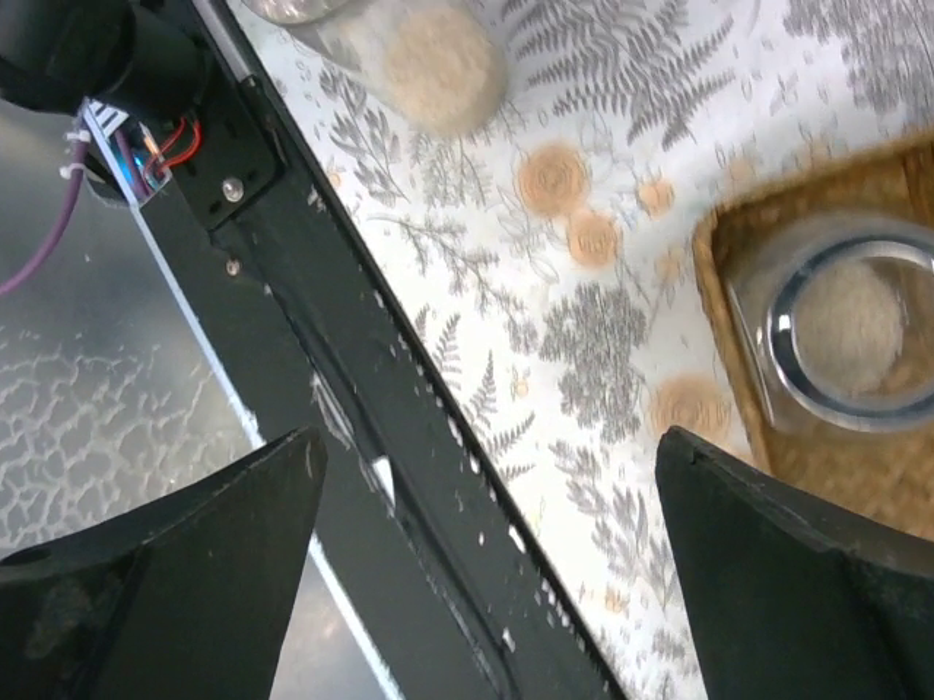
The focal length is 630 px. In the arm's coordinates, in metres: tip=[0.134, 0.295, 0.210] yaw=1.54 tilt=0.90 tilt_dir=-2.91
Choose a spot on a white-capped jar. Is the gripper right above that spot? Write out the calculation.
White-capped jar: at (413, 47)
Going straight down, the gripper lands at: (606, 385)
Gap right in the image ≈ -0.070 m
Gap up in the image ≈ 0.151 m
Image right, in the arm's axes = (cos(yaw), sin(yaw)) = (cos(1.54), sin(1.54)) = (0.031, 1.000)
Image up, in the arm's axes = (-sin(yaw), cos(yaw)) = (-1.000, 0.031)
Move = gap right × image right + gap up × image up = -0.070 × (0.031, 1.000) + 0.151 × (-1.000, 0.031) = (-0.153, -0.065) m
Target = tip + move = (0.134, 0.295) + (-0.153, -0.065) = (-0.019, 0.230) m
Distance to move = √((-0.153)² + (-0.065)²) = 0.166 m
Lined up (within 0.02 m)? 0.166 ≥ 0.02, so no
